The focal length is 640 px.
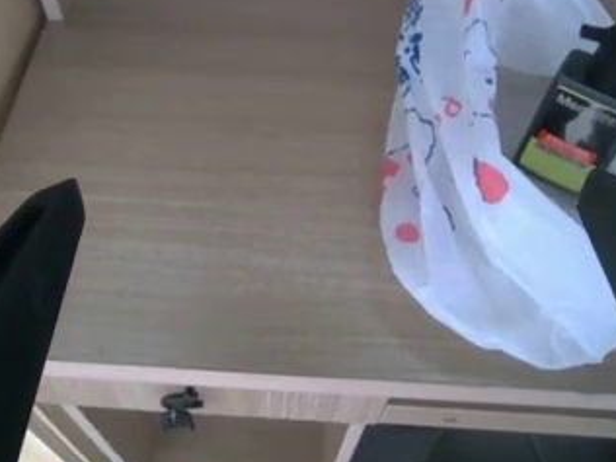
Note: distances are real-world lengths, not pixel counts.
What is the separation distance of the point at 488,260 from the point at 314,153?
167mm

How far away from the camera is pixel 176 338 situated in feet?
1.361

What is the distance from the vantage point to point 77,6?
589 mm

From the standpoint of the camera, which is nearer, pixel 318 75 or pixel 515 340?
pixel 515 340

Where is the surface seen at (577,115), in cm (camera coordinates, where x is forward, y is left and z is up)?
(44.8, -18.1, 7.7)

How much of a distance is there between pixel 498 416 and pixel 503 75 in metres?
0.279

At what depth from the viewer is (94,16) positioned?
1.915 ft

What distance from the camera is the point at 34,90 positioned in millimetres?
527

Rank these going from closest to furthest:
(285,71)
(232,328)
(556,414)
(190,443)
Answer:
1. (232,328)
2. (556,414)
3. (285,71)
4. (190,443)

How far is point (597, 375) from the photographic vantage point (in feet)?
1.401

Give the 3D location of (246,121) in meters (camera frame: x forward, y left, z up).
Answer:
(0.523, 0.051, 0.088)

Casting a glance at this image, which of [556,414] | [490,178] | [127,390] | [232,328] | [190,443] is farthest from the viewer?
[190,443]

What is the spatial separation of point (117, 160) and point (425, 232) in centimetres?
24.0

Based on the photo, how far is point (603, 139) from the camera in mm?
451

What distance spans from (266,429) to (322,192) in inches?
23.50

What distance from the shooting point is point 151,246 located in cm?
45.2

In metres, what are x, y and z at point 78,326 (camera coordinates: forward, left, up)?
(0.415, 0.151, -0.063)

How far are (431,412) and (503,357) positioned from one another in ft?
0.377

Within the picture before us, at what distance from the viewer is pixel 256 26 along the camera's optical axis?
58.8 cm

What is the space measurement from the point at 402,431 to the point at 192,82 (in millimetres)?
764

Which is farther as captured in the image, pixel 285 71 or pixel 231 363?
pixel 285 71

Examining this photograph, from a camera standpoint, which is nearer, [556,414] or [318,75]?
[556,414]

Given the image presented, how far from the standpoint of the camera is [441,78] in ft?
1.417
